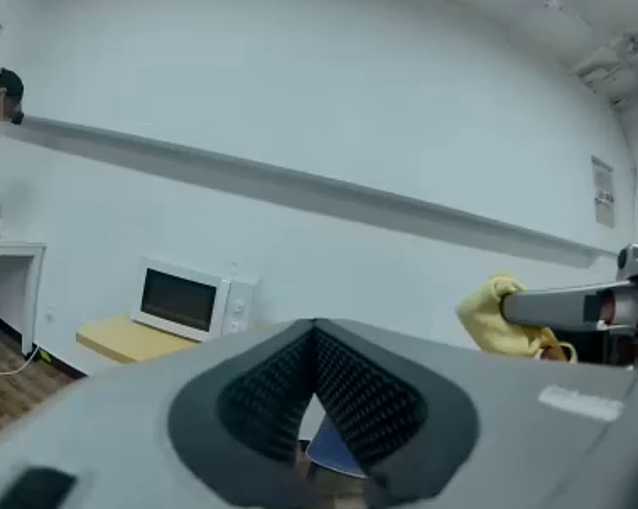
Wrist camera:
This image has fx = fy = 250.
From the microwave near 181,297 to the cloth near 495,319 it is 0.93 m.
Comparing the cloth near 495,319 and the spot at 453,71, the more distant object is the spot at 453,71.
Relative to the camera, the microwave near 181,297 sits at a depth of 0.86 m.
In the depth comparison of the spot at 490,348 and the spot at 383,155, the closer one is the spot at 490,348.
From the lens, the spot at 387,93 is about 1.20 m away.
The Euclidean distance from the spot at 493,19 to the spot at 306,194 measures 2.17 m.
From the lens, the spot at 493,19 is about 1.30 m away.
